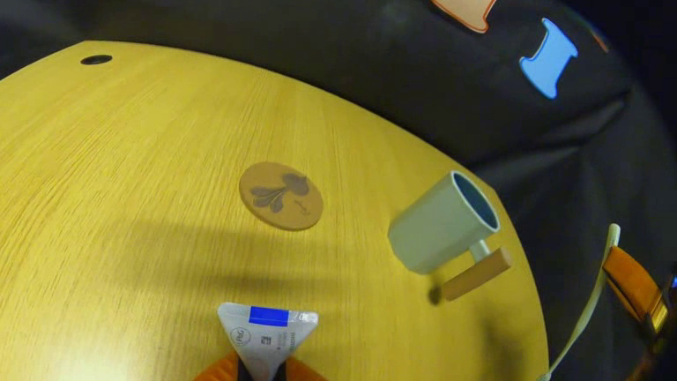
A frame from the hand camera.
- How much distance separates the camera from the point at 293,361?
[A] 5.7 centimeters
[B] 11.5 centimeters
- [B] 11.5 centimeters
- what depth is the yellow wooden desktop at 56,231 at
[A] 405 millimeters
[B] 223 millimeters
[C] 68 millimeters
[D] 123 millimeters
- [D] 123 millimeters
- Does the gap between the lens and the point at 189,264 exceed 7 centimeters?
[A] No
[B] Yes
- [B] Yes
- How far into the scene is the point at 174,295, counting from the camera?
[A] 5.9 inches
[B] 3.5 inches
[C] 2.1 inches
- [A] 5.9 inches
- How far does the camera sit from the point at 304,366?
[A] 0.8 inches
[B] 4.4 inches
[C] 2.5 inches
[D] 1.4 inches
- [B] 4.4 inches
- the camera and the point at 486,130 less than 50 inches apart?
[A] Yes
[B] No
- [A] Yes
